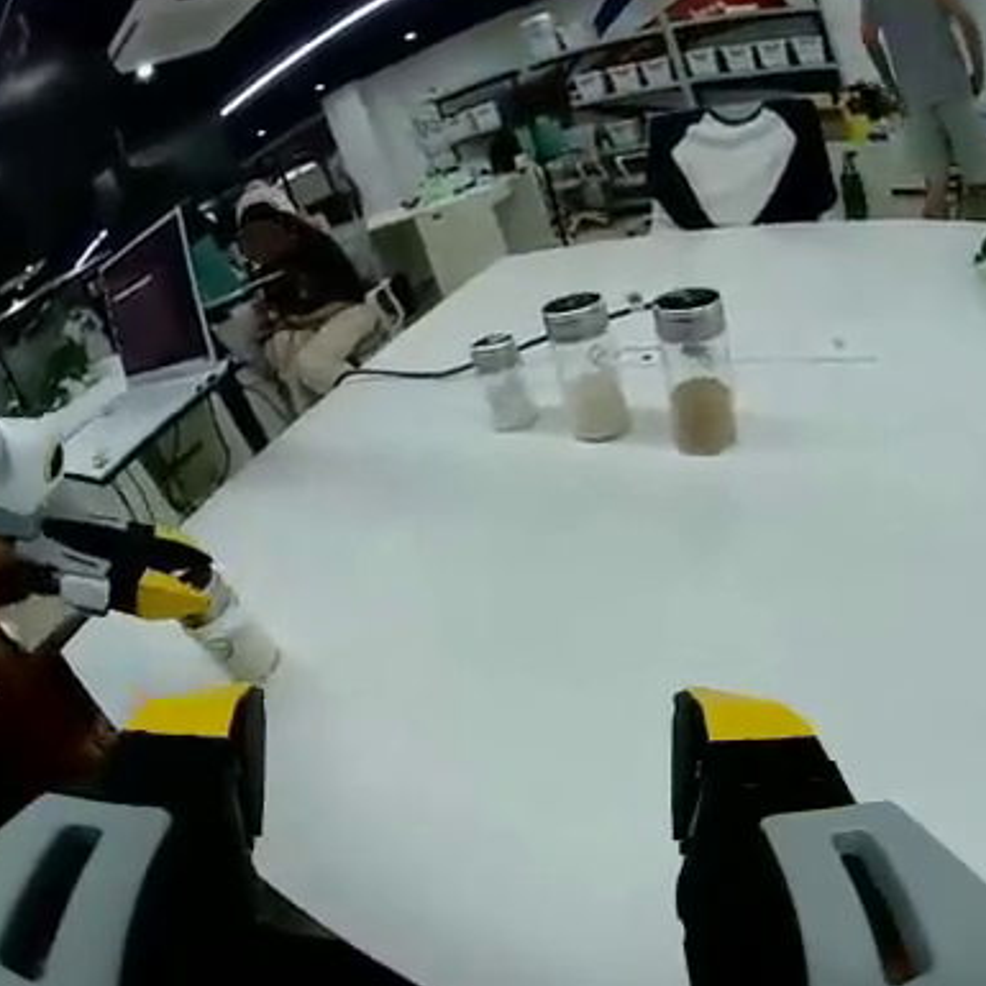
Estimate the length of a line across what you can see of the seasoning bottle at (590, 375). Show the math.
True size: about 12.7 cm
Edges: (570, 296), (607, 438)
Size in pixels = sqrt((607 - 570)^2 + (438 - 296)^2) = 147 px
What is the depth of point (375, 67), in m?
4.792
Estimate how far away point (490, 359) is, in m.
0.499
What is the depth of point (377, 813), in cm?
24.0
